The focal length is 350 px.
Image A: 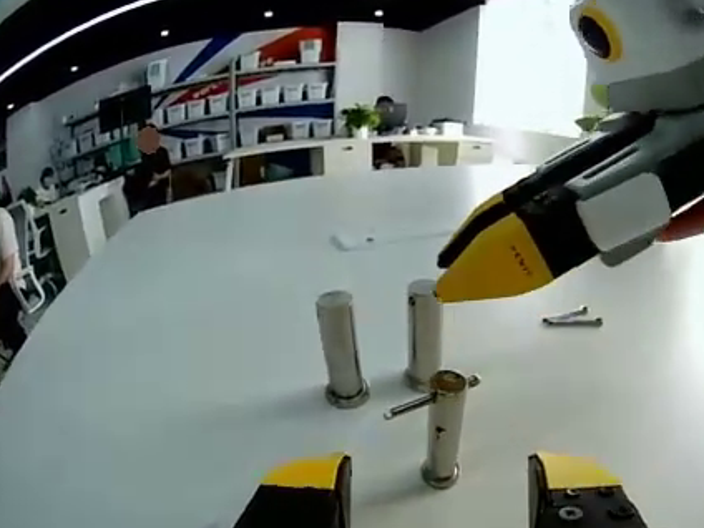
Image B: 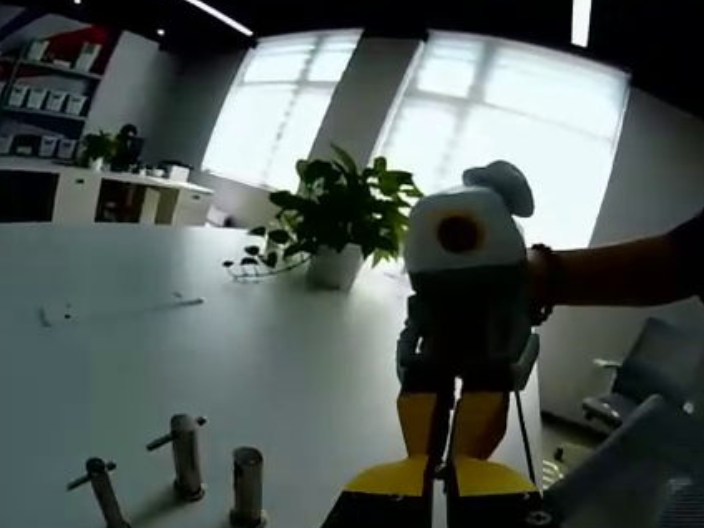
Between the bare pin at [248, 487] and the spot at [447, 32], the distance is 3.47 metres.
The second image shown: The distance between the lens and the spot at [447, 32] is 2.66 metres.
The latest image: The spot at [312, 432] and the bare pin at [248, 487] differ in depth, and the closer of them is the bare pin at [248, 487].
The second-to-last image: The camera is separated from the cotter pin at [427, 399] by 0.12 metres.
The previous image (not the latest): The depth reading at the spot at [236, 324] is 0.29 metres.
